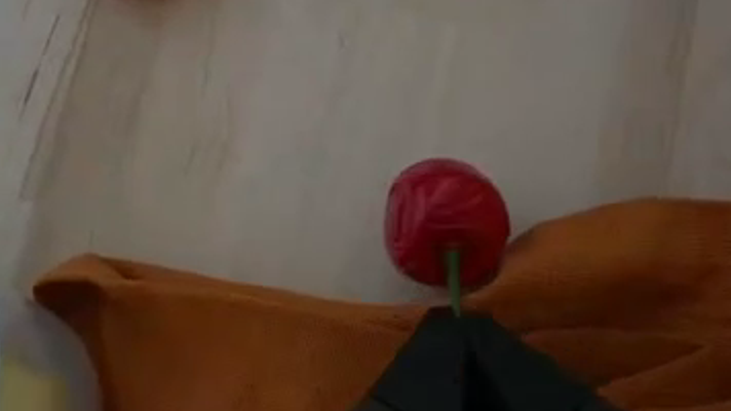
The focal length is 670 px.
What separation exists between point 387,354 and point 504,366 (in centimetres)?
3.5

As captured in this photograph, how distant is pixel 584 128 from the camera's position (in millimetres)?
142

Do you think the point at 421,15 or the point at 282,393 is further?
the point at 421,15

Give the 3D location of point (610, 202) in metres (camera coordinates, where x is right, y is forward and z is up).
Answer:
(0.052, 0.138, 0.001)

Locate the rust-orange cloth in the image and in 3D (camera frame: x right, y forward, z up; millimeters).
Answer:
(723, 354), at (65, 116, -27)

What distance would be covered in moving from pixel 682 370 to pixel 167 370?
0.094 metres

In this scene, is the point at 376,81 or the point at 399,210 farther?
the point at 376,81

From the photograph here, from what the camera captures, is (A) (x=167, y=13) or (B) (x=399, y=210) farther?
(A) (x=167, y=13)

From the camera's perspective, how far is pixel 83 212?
0.156m

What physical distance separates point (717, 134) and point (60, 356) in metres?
0.139

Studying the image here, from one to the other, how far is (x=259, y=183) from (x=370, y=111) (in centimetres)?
3.0

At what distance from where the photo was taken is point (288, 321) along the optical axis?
0.384ft

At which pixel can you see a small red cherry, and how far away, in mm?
(448, 220), 121 mm

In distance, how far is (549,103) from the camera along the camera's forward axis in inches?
5.68

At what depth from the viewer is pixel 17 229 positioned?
15.8 cm

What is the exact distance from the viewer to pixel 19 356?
0.122m

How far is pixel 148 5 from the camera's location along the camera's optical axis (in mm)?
164

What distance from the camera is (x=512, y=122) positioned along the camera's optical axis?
0.145m

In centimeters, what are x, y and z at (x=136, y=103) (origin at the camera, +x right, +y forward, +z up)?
(-5.4, 16.0, 2.4)
